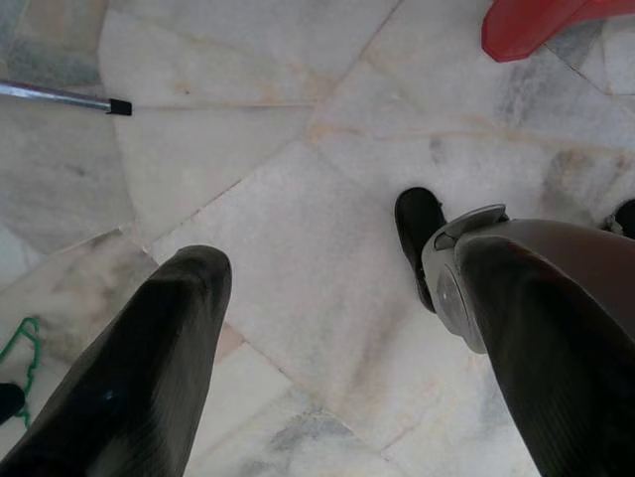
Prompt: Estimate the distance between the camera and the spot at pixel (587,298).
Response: The depth is 7.0 cm.

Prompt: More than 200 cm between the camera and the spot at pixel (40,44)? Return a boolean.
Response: False

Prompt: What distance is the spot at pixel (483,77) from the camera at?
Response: It's about 58.4 cm away.

